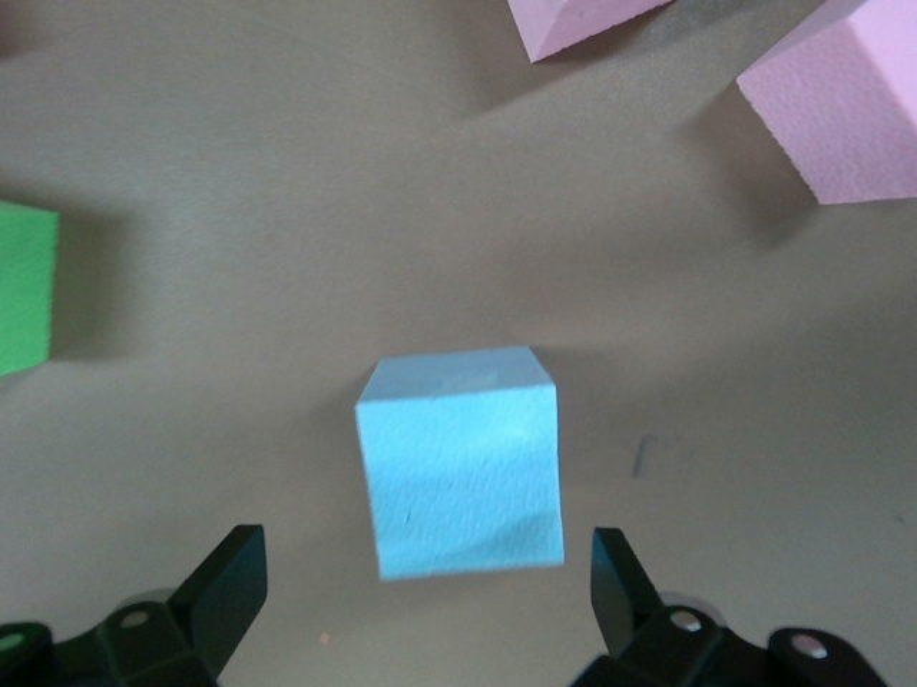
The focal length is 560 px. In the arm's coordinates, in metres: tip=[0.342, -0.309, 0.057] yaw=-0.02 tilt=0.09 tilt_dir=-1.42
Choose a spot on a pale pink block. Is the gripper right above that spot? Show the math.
Pale pink block: at (833, 89)
Where the gripper would land: (429, 547)
Offset right in the image ≈ 0.126 m
Offset up in the image ≈ 0.137 m
Image right, in the arm's axes = (cos(yaw), sin(yaw)) = (cos(-0.02), sin(-0.02)) = (1.000, -0.020)
Image up, in the arm's axes = (-sin(yaw), cos(yaw)) = (0.020, 1.000)
Move = offset right × image right + offset up × image up = 0.126 × (1.000, -0.020) + 0.137 × (0.020, 1.000) = (0.129, 0.134) m
Target = tip + move = (0.342, -0.309) + (0.129, 0.134) = (0.471, -0.175) m
Distance to move = √(0.129² + 0.134²) = 0.186 m
Lined up (within 0.02 m)? 0.186 ≥ 0.02, so no
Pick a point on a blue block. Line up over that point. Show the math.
Blue block: at (456, 425)
Where the gripper would land: (429, 547)
Offset right in the image ≈ 0.009 m
Offset up in the image ≈ 0.039 m
Image right, in the arm's axes = (cos(yaw), sin(yaw)) = (cos(-0.02), sin(-0.02)) = (1.000, -0.020)
Image up, in the arm's axes = (-sin(yaw), cos(yaw)) = (0.020, 1.000)
Move = offset right × image right + offset up × image up = 0.009 × (1.000, -0.020) + 0.039 × (0.020, 1.000) = (0.010, 0.039) m
Target = tip + move = (0.342, -0.309) + (0.010, 0.039) = (0.352, -0.270) m
Distance to move = √(0.010² + 0.039²) = 0.040 m
Lined up before moving (within 0.02 m)? 0.040 ≥ 0.02, so no
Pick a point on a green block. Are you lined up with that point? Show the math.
Green block: at (26, 228)
Where the gripper would land: (429, 547)
Offset right in the image ≈ -0.142 m
Offset up in the image ≈ 0.101 m
Image right, in the arm's axes = (cos(yaw), sin(yaw)) = (cos(-0.02), sin(-0.02)) = (1.000, -0.020)
Image up, in the arm's axes = (-sin(yaw), cos(yaw)) = (0.020, 1.000)
Move = offset right × image right + offset up × image up = -0.142 × (1.000, -0.020) + 0.101 × (0.020, 1.000) = (-0.140, 0.104) m
Target = tip + move = (0.342, -0.309) + (-0.140, 0.104) = (0.202, -0.205) m
Distance to move = √((-0.140)² + 0.104²) = 0.174 m
Lined up (within 0.02 m)? 0.174 ≥ 0.02, so no
